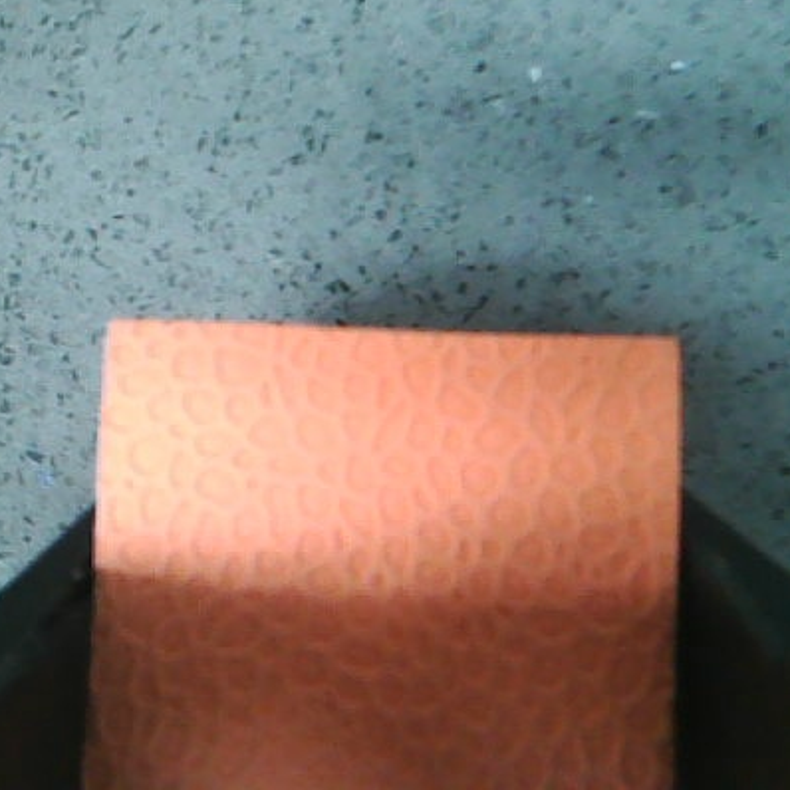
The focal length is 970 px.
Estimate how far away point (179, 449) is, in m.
0.093
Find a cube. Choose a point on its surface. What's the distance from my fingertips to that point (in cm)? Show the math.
Where the fingertips would meet: at (390, 558), depth ≈ 11.7 cm
Cube: at (382, 532), depth ≈ 8.9 cm
Ahead = object depth - fingertip depth = 8.9 - 11.7 = -2.8 cm
Right of the fingertips ≈ -0.1 cm
Down from the fingertips ≈ -1.0 cm
Total distance = sqrt(ahead^2 + right^2 + down^2) = sqrt((-2.8)^2 + (-0.1)^2 + (-1.0)^2) = 3.0 cm
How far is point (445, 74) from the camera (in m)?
0.197
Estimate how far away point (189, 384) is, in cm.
9.4
